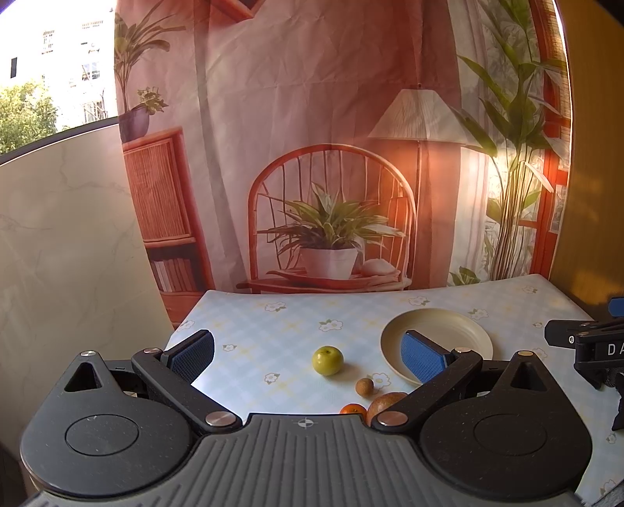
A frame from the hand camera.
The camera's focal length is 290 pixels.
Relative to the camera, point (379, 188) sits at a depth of 63.4cm.
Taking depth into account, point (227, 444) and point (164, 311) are 111.4cm apart.
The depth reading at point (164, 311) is 102.3cm.
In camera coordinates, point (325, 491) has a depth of 4.0cm.
